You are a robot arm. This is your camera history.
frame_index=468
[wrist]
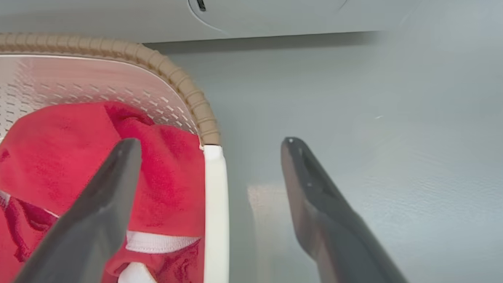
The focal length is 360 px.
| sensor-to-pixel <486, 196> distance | 30 cm. |
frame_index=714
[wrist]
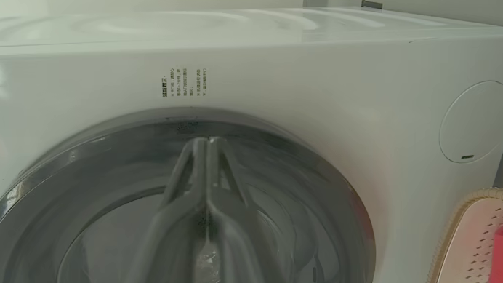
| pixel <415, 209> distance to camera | 51 cm. |
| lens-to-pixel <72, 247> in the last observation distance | 42 cm. |
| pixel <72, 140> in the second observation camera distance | 36 cm. |
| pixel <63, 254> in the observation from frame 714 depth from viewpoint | 42 cm. |
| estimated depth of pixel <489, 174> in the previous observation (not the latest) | 31 cm. |
